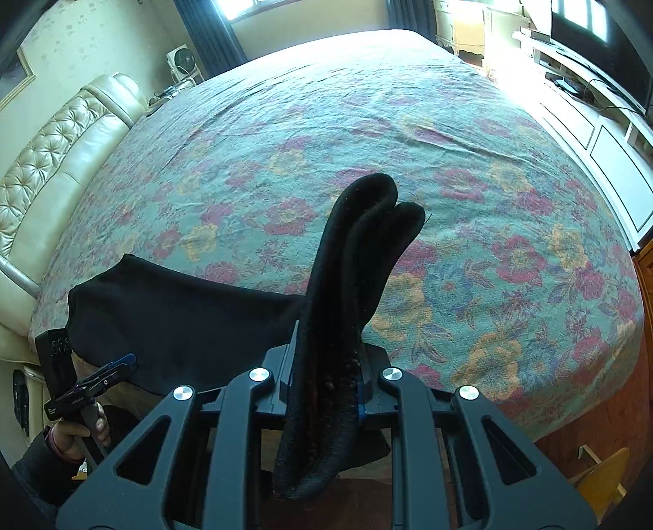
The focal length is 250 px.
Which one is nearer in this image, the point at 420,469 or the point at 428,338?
the point at 420,469

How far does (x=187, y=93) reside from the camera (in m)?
1.183

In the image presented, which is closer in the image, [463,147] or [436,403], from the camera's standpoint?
[436,403]

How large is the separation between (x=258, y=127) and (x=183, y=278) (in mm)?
399

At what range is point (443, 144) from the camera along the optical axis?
360mm

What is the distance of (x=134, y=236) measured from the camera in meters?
0.456

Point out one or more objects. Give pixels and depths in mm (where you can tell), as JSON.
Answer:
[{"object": "bedspread", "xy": [408, 122], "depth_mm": 398}, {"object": "pants", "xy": [172, 318], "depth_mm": 326}, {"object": "tufted cream headboard", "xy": [57, 163]}]

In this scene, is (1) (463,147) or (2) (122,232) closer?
(1) (463,147)

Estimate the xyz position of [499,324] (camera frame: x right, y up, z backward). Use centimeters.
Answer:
(19.1, -6.4, -22.4)

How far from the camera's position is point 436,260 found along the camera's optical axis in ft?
0.905

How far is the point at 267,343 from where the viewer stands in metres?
0.278

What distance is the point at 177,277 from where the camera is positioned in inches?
13.63

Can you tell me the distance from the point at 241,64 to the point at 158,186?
281.2cm

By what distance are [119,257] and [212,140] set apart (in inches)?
15.04

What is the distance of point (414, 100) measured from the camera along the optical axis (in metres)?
0.443

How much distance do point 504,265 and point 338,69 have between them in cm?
77.2

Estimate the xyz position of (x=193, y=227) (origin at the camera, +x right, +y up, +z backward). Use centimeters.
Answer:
(-23.5, 6.9, -40.0)

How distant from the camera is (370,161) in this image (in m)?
0.367
